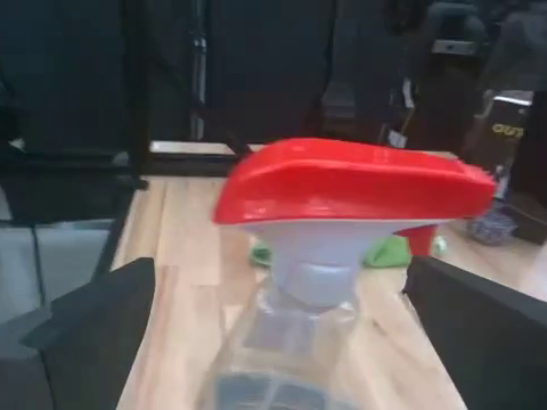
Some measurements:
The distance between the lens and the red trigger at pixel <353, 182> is 11.7 cm.
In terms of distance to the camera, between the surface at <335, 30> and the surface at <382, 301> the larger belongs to the surface at <335, 30>.
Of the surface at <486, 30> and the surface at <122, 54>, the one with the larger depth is the surface at <122, 54>.
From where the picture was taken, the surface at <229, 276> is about 47.6 cm away.
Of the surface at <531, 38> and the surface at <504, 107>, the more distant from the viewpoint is the surface at <504, 107>.
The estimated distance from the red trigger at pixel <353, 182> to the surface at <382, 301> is 39.1 cm.
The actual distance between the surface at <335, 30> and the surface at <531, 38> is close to 39.6 cm.
